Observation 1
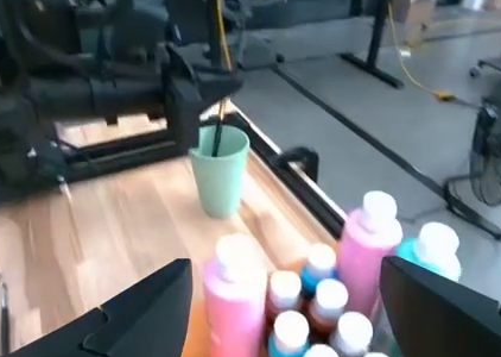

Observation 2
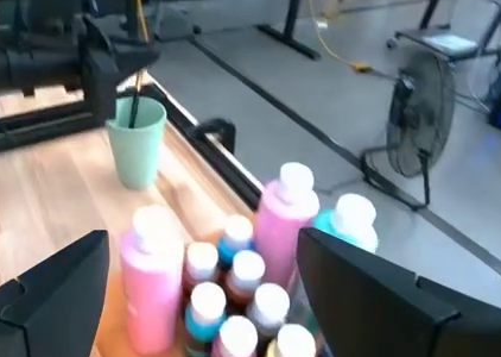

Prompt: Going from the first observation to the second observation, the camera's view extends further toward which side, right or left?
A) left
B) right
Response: B) right

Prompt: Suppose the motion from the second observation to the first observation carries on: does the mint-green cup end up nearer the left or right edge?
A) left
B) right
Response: B) right

